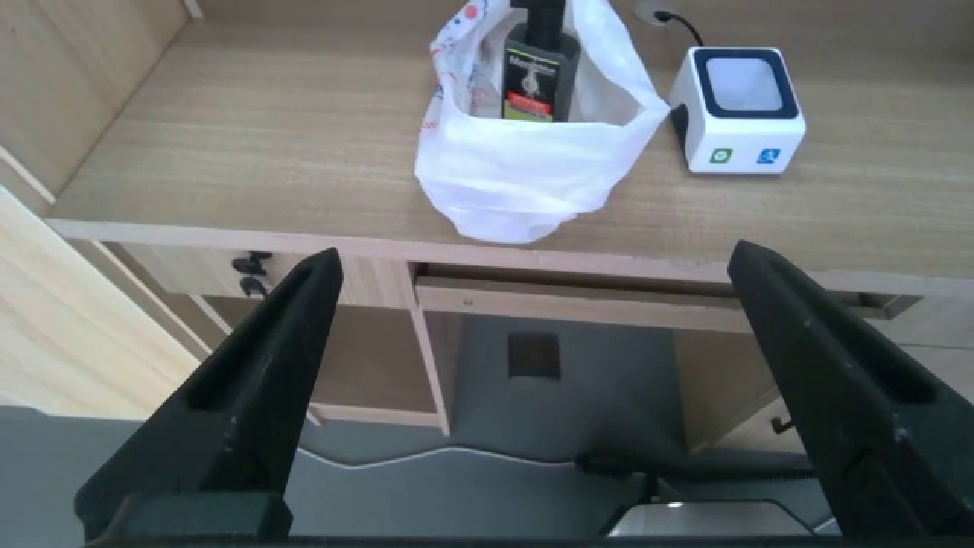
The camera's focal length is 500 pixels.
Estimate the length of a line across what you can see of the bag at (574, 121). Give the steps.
Physical span ≈ 19.3 cm
Edges: (423, 121), (659, 121)
Apparent span = 659 - 423 = 236 px
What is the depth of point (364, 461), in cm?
100.4
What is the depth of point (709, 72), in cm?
46.1
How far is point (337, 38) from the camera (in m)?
0.59
